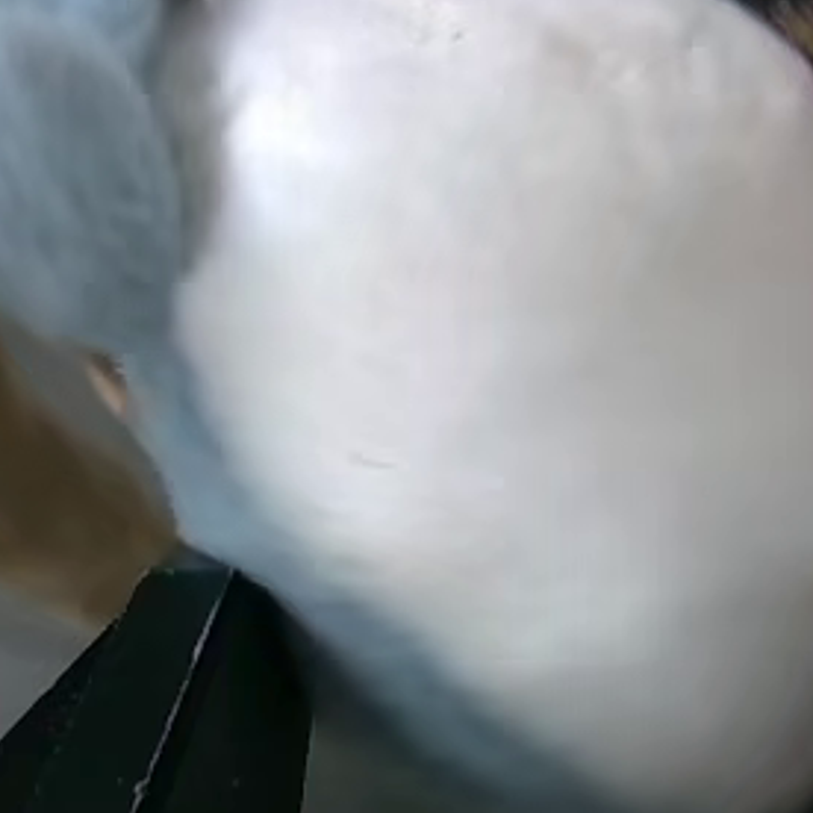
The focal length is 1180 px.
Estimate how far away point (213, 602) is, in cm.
7.5
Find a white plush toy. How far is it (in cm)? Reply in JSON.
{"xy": [514, 298], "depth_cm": 7.2}
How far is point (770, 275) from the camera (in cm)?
7.8
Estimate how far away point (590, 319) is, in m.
0.073
